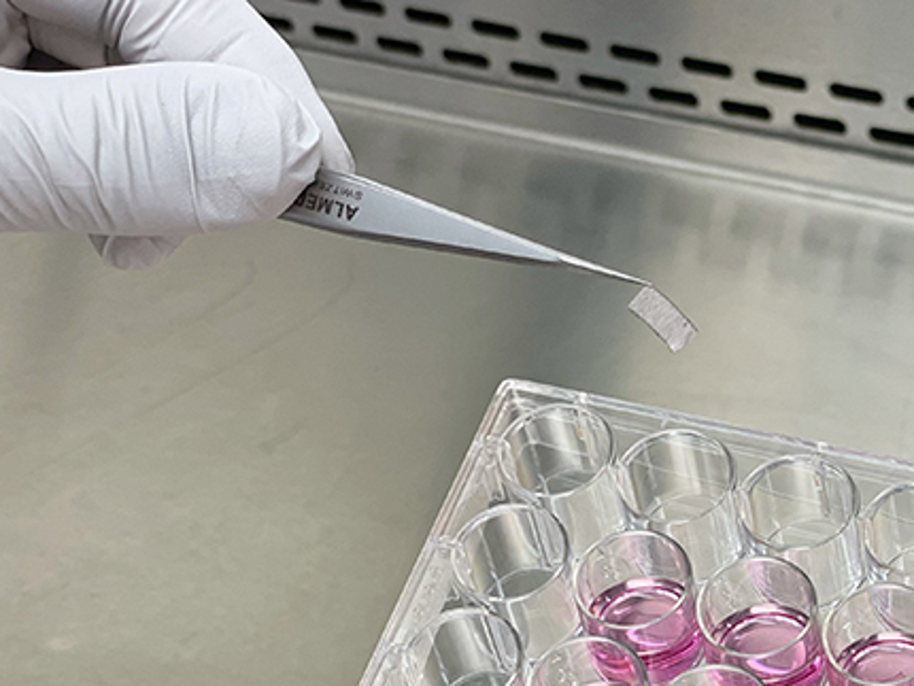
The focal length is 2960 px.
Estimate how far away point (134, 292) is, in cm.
59.2
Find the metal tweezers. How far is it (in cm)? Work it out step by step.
Pixel: (458, 236)
Opposite edges: (300, 194), (687, 317)
Size in pixels = sqrt((687 - 300)**2 + (317 - 194)**2) = 406 px
Real size ~ 6.4 cm
Distance from the camera = focal length * real size / size in pixels = 2960 * 6.4 / 406 = 46.7 cm
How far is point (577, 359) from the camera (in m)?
0.570
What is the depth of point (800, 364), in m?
0.570
